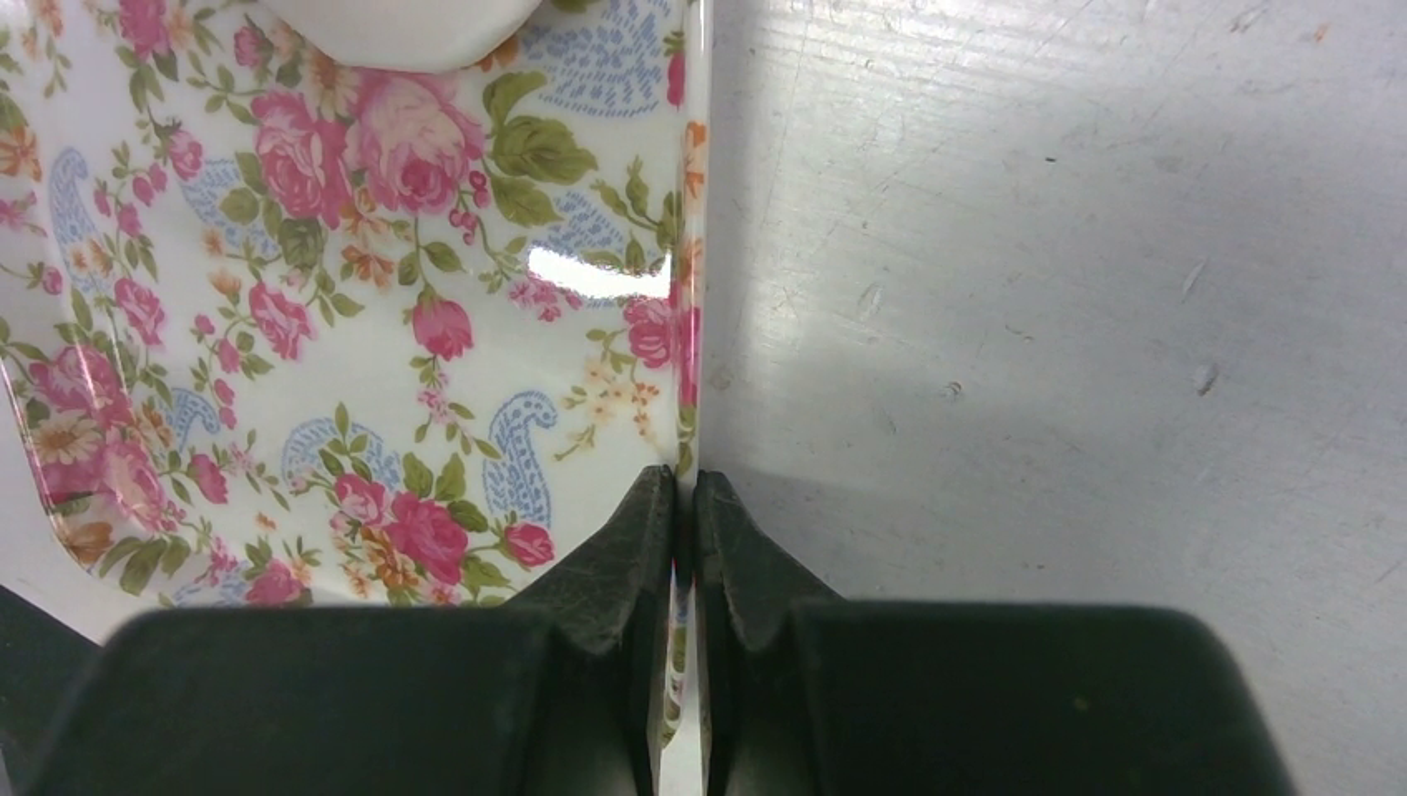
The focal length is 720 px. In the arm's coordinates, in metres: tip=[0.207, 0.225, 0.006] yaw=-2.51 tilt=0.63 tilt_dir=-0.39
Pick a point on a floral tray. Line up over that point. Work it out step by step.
Floral tray: pixel (349, 297)
Spot straight below the gripper: (685, 482)
Offset right in the image ≈ -0.082 m
Offset up in the image ≈ 0.033 m
Image right, in the arm's axes = (cos(yaw), sin(yaw)) = (cos(-2.51), sin(-2.51)) = (-0.807, -0.590)
Image up, in the arm's axes = (-sin(yaw), cos(yaw)) = (0.590, -0.807)
Move = offset right × image right + offset up × image up = -0.082 × (-0.807, -0.590) + 0.033 × (0.590, -0.807) = (0.086, 0.022) m
New position = tip + move = (0.207, 0.225) + (0.086, 0.022) = (0.293, 0.247) m
Length of the move = √(0.086² + 0.022²) = 0.089 m
Lined up before the move (within 0.02 m)? 0.089 ≥ 0.02, so no
